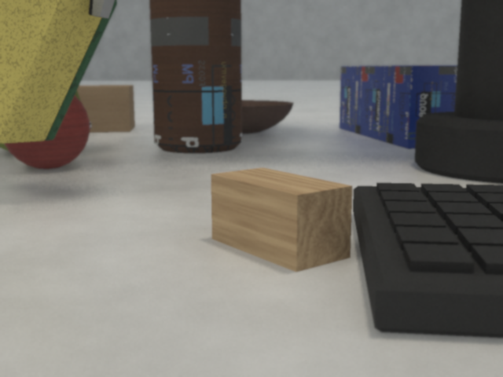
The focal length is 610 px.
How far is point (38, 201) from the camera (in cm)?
31.0
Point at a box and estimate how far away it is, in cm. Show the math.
Position in the image: (394, 99)
Edge pixels: (398, 65), (398, 145)
Span in the image = 145 - 65 = 80 px
Physical span ≈ 6.8 cm
Depth = focal length × physical span / span in the image = 610 × 6.8 / 80 = 51.9 cm
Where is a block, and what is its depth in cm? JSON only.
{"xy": [108, 107], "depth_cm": 63.6}
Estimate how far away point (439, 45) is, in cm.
320.8
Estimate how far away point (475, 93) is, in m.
0.375
